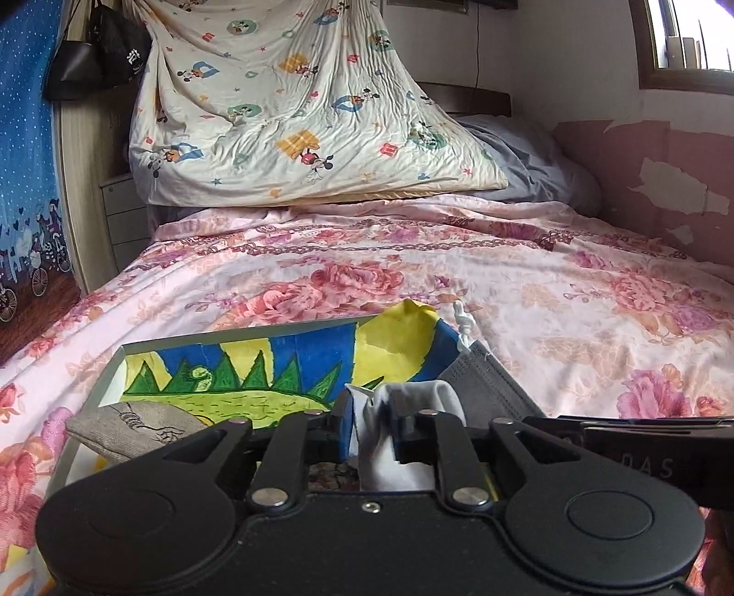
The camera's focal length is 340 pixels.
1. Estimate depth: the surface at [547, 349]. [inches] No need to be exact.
The camera is 15 in from the surface at [547, 349].
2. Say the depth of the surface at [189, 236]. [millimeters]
The surface at [189, 236] sits about 854 mm away.
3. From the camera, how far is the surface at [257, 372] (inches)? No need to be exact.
Roughly 14 in from the viewpoint.
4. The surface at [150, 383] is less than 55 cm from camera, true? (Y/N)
Y
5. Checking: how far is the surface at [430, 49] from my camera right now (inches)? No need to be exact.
Looks like 55 in.
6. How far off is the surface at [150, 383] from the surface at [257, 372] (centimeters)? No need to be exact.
~13 cm
